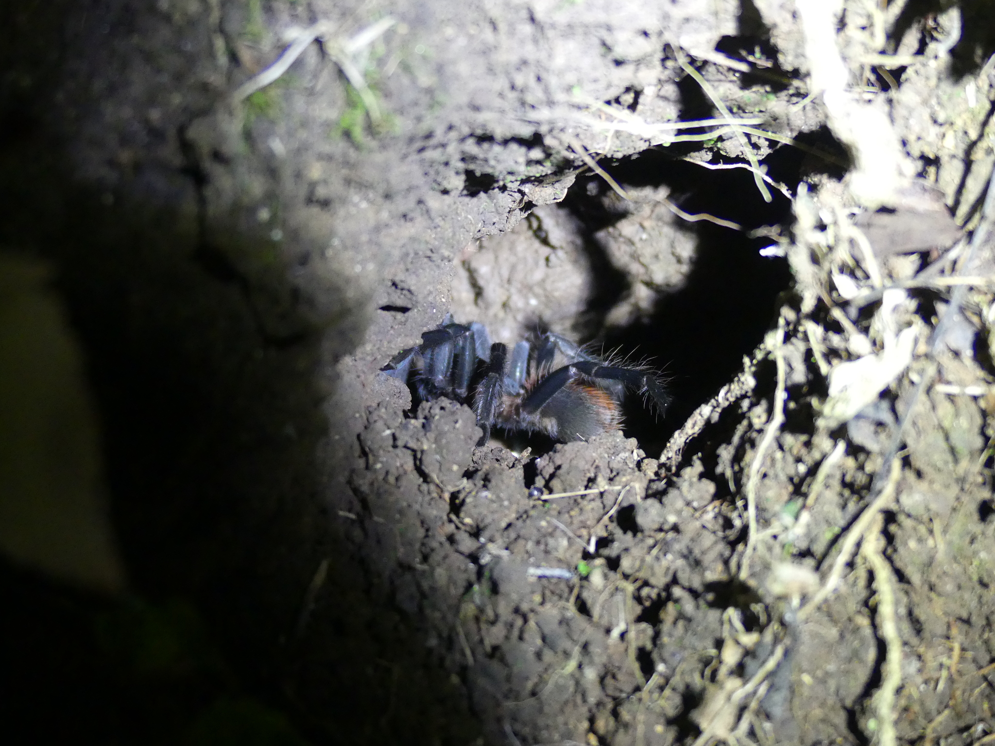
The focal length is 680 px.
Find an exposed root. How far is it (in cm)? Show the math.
Pixel: (765, 447)
Edge pixels: (741, 578), (783, 315)
Size in the image = sqrt((783 - 741)^2 + (578 - 315)^2) = 266 px
Actual size ≈ 7.2 cm
Depth = focal length * actual size / size in the image = 680 * 7.2 / 266 = 18.4 cm
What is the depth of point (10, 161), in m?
0.139
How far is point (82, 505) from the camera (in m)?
0.142
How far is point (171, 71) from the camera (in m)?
0.143
